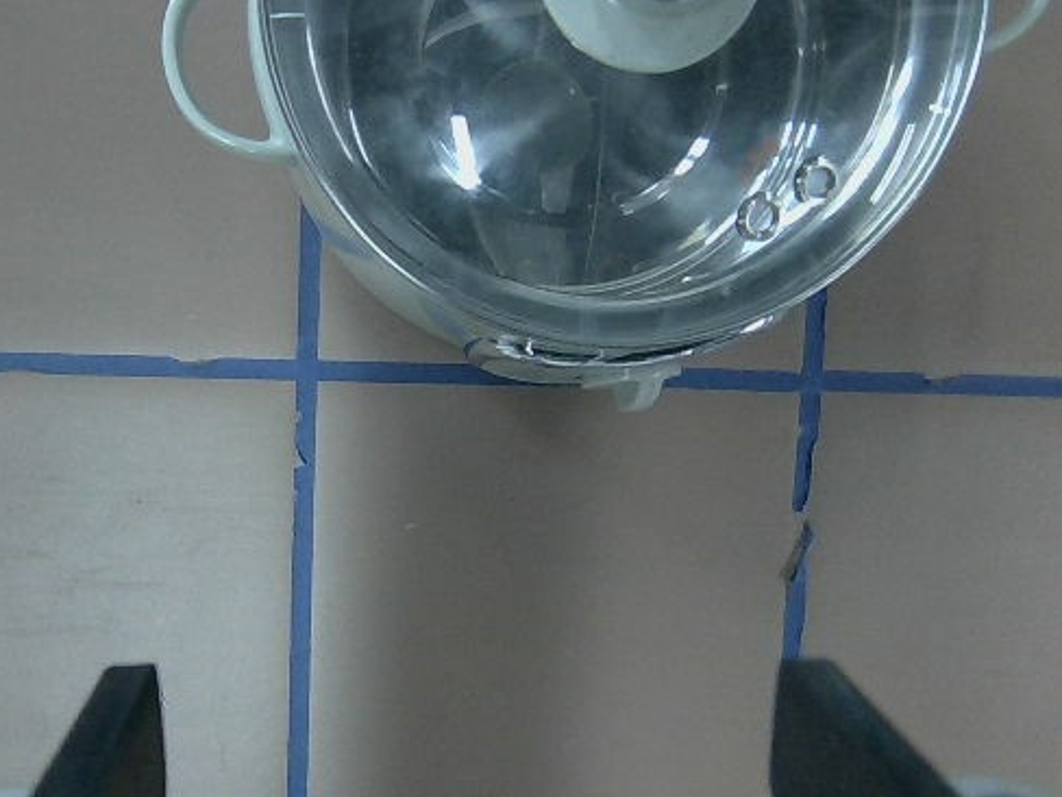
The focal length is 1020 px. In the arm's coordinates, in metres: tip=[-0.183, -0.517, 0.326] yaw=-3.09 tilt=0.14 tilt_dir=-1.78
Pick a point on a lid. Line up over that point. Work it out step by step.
Lid: pixel (588, 203)
Going straight down, the gripper lands at: (408, 478)
Gap right in the picture ≈ 0.068 m
Gap up in the picture ≈ 0.115 m
Picture right, in the arm's axes = (cos(yaw), sin(yaw)) = (cos(-3.09), sin(-3.09)) = (-0.999, -0.052)
Picture up, in the arm's axes = (-sin(yaw), cos(yaw)) = (0.052, -0.999)
Move = gap right × picture right + gap up × picture up = 0.068 × (-0.999, -0.052) + 0.115 × (0.052, -0.999) = (-0.062, -0.118) m
Target = tip + move = (-0.183, -0.517) + (-0.062, -0.118) = (-0.245, -0.635) m
Distance to move = √((-0.062)² + (-0.118)²) = 0.133 m
Lined up to begin with (within 0.02 m)? 0.133 ≥ 0.02, so no
